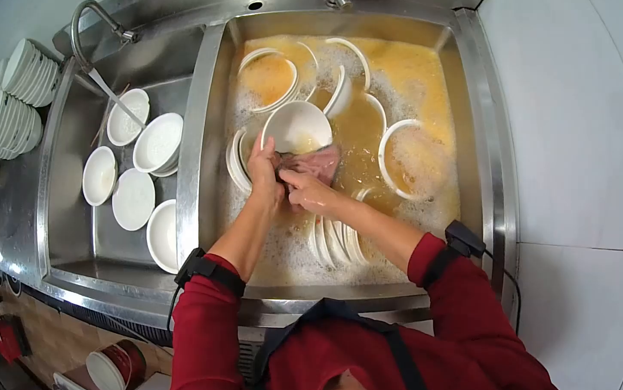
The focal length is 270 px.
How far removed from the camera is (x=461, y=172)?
1.650ft

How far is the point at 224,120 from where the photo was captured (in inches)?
21.35

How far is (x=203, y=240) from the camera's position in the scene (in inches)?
17.51

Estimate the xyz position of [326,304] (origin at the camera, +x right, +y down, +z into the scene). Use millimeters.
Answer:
(16, 131, 296)

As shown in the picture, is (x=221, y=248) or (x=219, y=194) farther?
(x=219, y=194)

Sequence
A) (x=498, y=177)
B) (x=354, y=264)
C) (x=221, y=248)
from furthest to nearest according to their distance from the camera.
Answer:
(x=354, y=264) → (x=498, y=177) → (x=221, y=248)

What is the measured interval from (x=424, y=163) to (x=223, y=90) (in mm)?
473

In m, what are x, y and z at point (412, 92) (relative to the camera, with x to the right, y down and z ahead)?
(0.226, -0.238, 0.542)

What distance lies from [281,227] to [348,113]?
28.4 centimetres

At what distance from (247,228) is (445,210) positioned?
0.409m

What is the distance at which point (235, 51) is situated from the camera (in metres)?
0.562

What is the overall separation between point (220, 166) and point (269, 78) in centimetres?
22.5

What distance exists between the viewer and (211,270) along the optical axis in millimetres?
321

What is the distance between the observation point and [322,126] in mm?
547

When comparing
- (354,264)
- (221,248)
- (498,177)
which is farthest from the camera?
(354,264)

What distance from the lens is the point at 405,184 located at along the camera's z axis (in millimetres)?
527

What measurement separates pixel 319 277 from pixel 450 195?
0.330 metres

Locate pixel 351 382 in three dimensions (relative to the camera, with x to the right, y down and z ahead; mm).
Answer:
(33, 172, 197)

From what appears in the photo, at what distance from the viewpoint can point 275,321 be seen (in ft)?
1.287

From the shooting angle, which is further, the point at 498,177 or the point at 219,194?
the point at 219,194

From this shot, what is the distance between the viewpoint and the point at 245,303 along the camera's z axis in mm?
427

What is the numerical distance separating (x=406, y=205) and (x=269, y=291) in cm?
32.3

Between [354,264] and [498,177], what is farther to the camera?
[354,264]
